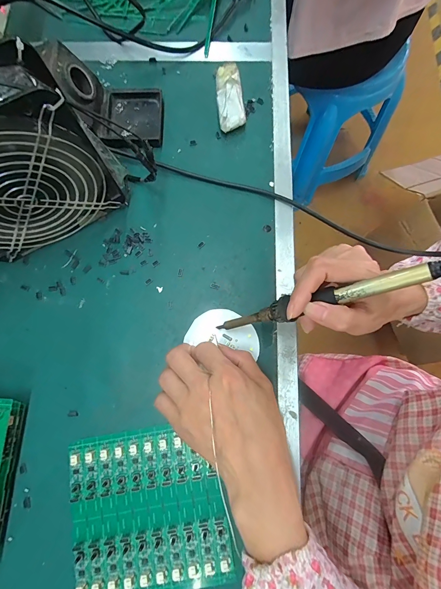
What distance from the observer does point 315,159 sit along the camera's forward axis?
95.4 centimetres

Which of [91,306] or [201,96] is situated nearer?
[91,306]

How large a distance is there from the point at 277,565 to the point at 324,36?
2.689 feet

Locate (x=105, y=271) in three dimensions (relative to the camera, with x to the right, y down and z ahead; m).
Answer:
(-0.126, -0.025, 0.316)

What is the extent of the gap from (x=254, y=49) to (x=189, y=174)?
0.648 feet

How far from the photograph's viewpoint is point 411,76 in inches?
46.78

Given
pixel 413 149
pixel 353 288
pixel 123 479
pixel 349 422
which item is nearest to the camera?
pixel 353 288

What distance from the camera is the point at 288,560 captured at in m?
0.194

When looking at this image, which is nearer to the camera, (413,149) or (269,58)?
(269,58)

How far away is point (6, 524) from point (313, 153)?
3.504 ft

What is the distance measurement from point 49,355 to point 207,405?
18.8 cm

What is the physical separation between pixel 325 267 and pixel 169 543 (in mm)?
276

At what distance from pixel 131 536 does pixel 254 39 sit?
1.889 feet

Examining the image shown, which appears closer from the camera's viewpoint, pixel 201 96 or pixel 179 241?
pixel 179 241

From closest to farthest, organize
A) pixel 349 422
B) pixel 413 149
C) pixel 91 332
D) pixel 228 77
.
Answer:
pixel 91 332 → pixel 228 77 → pixel 349 422 → pixel 413 149

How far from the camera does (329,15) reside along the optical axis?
0.554 meters

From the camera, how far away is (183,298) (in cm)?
30.8

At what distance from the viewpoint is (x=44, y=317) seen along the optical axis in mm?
309

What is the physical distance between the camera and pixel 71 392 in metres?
0.293

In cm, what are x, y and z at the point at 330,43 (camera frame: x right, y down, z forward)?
(22.3, -51.0, 58.6)

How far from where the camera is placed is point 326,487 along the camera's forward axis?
1.180ft

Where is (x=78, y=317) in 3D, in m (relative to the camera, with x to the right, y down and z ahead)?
(-0.151, 0.024, 0.308)

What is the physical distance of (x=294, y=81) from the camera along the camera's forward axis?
706 mm
